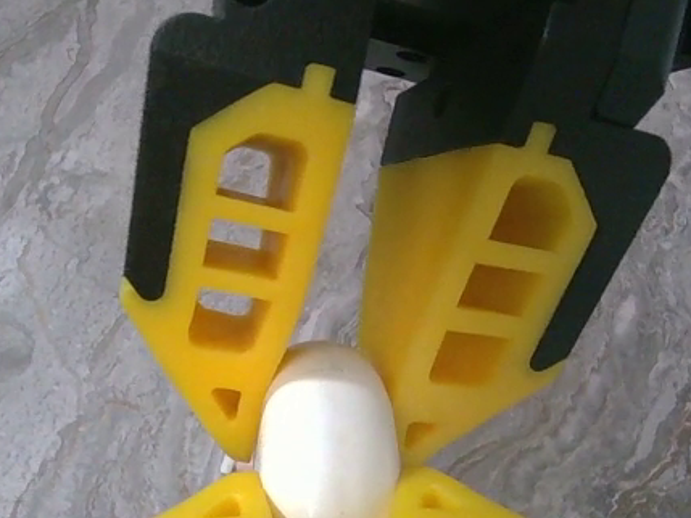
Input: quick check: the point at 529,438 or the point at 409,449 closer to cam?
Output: the point at 409,449
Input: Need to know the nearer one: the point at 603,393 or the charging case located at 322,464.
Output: the charging case located at 322,464
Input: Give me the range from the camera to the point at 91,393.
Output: approx. 30.7 centimeters
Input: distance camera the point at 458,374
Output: approx. 10.2 centimeters
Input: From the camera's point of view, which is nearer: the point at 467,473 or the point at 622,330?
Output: the point at 467,473
